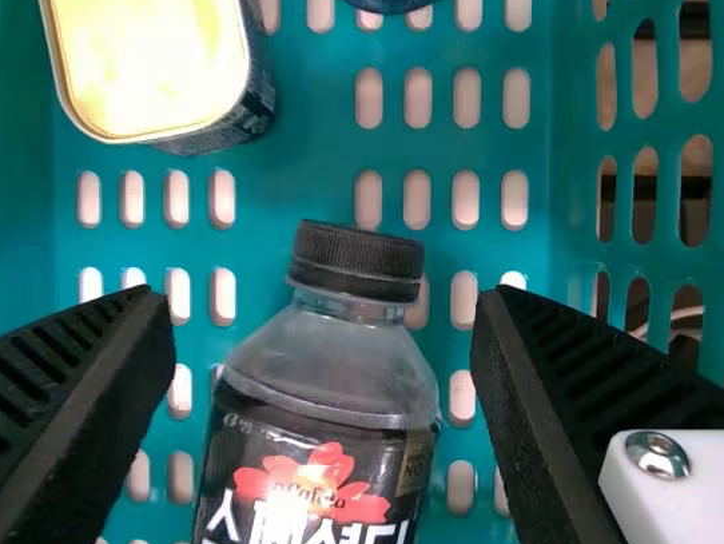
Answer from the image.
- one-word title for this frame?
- Bottle
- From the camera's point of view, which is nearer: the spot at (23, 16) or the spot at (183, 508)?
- the spot at (23, 16)
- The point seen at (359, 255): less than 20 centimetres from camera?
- yes
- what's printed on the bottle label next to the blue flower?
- the flower is red, with white Korean text
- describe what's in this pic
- A gripper's black ridged fingers are on either side of a dark-labelled bottle in a teal slotted basket, with a gold-topped tin near the top left.
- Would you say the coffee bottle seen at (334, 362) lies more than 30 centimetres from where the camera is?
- no
